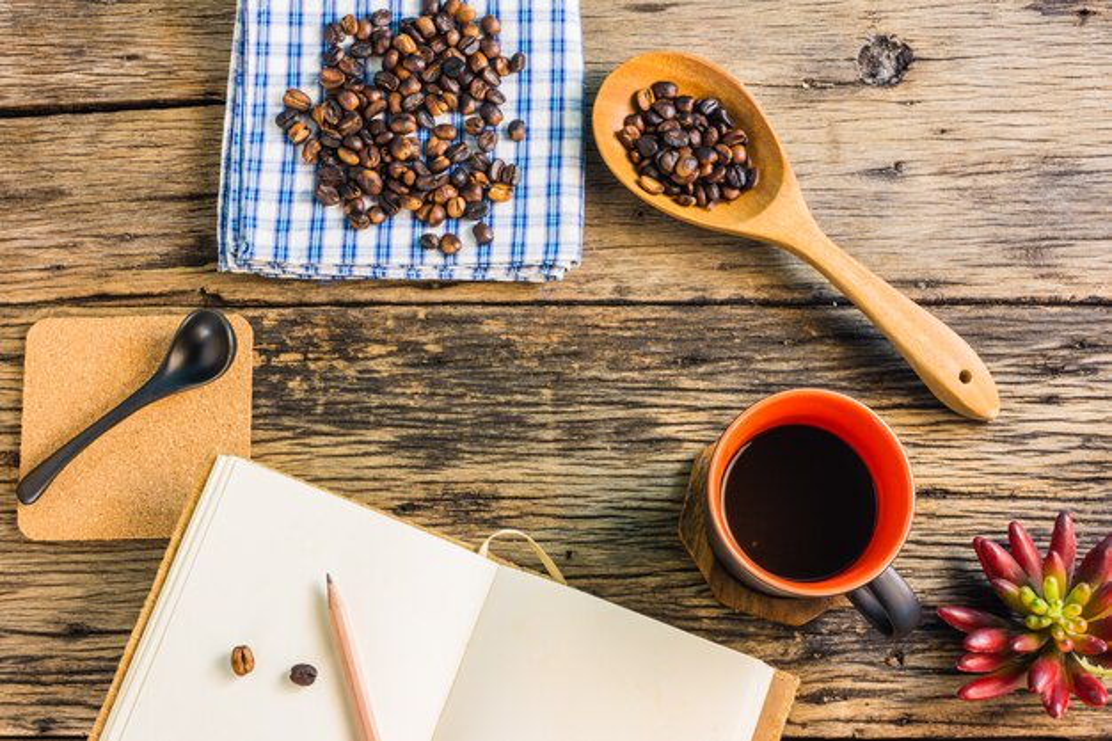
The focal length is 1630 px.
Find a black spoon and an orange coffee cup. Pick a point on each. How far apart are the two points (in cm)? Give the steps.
Black spoon: pixel (169, 379), depth ≈ 70.7 cm
Orange coffee cup: pixel (885, 486), depth ≈ 65.9 cm
Offset in the image plane ≈ 30.4 cm
Depth offset = 70.7 − 65.9 = 4.8 cm
Distance = √(offset in the image plane² + depth offset²) = √(30.4² + 4.8²) = 30.8 cm
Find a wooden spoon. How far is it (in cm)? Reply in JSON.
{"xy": [793, 226], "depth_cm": 71.8}
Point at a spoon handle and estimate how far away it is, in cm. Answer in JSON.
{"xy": [906, 327], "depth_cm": 70.9}
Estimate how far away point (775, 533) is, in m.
0.663
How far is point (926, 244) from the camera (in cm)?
73.9
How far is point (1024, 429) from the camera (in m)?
0.730
